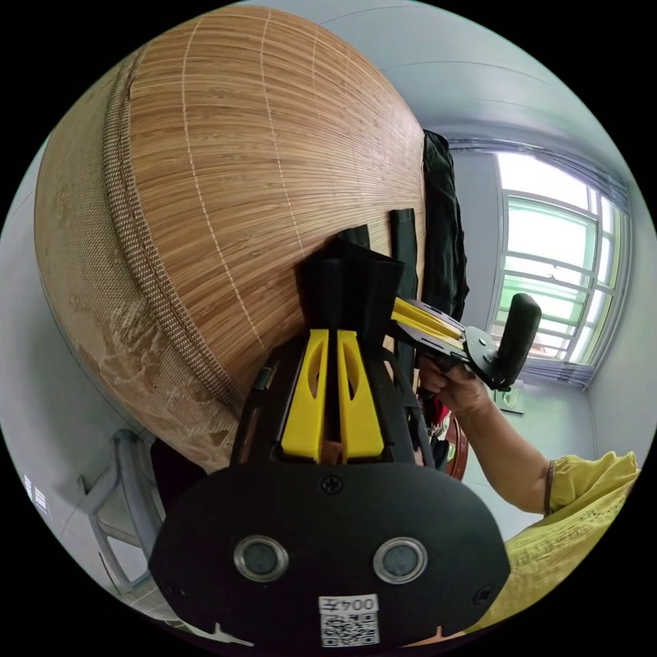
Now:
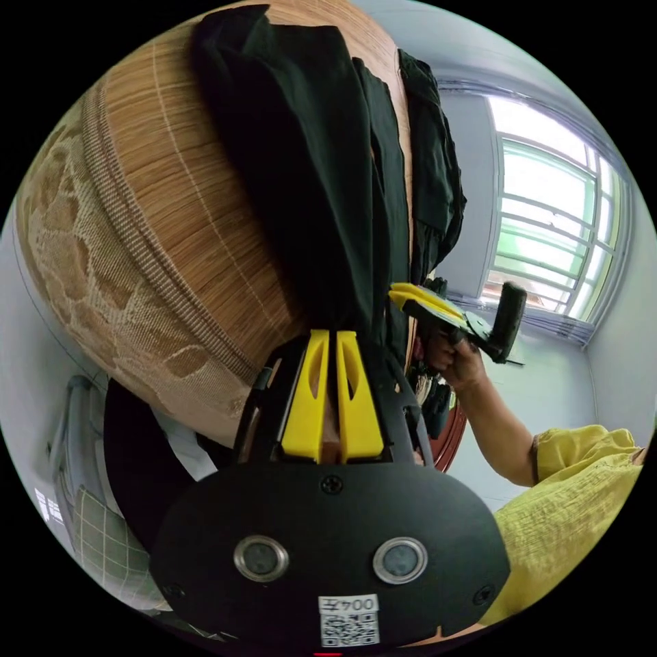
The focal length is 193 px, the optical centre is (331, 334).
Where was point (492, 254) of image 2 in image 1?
[495, 310]
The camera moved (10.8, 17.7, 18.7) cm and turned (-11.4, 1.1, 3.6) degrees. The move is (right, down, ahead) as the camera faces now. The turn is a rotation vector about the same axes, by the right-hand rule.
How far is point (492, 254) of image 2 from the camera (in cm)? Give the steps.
In image 1: (495, 310)
Lens distortion: too large to triangulate
Estimated depth ≈ 204.8 cm
